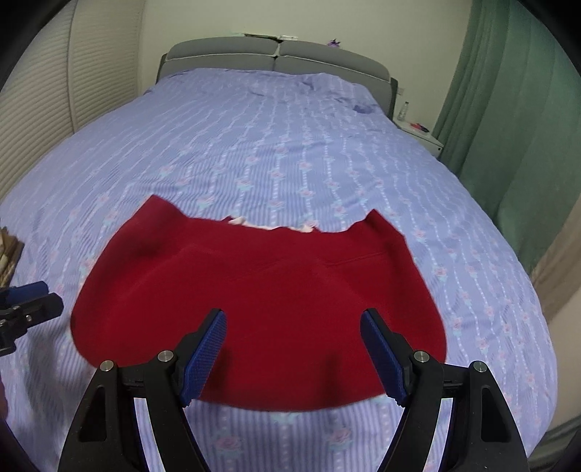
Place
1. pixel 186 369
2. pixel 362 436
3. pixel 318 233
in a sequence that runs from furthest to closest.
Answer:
pixel 318 233
pixel 362 436
pixel 186 369

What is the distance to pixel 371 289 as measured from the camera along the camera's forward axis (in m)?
0.213

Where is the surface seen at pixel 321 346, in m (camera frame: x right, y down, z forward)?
(0.023, 0.078, 0.167)

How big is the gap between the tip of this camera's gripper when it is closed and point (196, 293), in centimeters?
9.4

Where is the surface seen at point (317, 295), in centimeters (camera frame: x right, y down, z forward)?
(2.2, 3.9, 19.3)

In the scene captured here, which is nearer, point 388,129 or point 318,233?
point 318,233

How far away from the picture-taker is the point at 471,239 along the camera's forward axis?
1.215 ft

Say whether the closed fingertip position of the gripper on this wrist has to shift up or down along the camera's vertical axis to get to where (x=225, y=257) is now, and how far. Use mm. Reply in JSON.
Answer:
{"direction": "up", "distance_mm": 29}

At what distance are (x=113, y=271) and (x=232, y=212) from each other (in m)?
0.171

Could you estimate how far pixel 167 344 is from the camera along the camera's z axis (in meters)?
0.141

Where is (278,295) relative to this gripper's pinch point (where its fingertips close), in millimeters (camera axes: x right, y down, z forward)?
(-13, 2, 60)

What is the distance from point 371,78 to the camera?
1198 millimetres

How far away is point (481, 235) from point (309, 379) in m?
0.524

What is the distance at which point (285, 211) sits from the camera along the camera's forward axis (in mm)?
309

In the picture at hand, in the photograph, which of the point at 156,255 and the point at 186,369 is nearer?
the point at 186,369

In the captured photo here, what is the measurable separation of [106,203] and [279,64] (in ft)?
4.929

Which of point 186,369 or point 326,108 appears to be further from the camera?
point 326,108

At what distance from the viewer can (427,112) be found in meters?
1.503

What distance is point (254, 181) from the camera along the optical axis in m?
0.343

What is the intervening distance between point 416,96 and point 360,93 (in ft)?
3.294

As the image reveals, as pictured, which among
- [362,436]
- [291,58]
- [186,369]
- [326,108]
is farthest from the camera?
[291,58]

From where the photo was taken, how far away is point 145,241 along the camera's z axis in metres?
0.184

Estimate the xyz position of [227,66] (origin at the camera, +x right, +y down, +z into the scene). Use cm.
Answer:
(-44.7, -125.3, 110.7)

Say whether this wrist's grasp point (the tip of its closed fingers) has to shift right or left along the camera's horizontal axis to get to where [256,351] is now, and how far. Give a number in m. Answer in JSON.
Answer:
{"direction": "left", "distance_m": 0.028}

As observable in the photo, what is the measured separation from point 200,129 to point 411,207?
1.695ft

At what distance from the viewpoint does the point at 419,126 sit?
161.7 centimetres

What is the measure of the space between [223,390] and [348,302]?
0.129m
